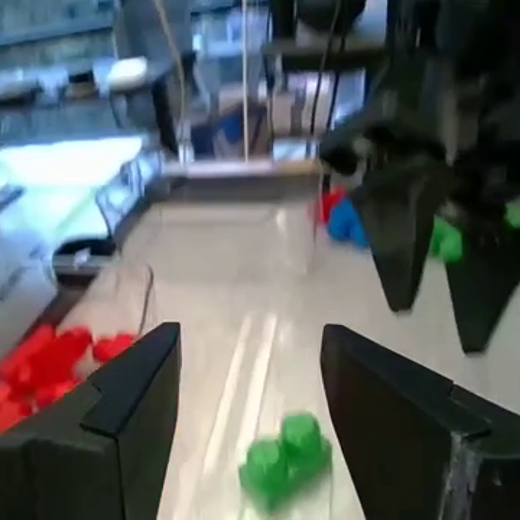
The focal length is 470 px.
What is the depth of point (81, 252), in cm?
60.8
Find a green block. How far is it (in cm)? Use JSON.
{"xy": [289, 455], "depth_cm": 31.6}
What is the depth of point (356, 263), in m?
0.532
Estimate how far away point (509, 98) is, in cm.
25.8
